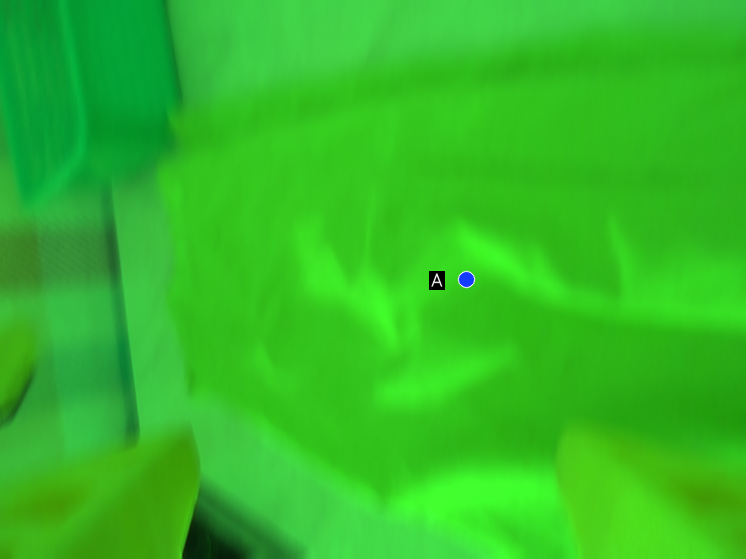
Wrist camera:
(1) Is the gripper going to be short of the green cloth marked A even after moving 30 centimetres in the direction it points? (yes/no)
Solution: No
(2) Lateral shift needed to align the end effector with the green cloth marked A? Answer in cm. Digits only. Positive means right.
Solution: 4.7
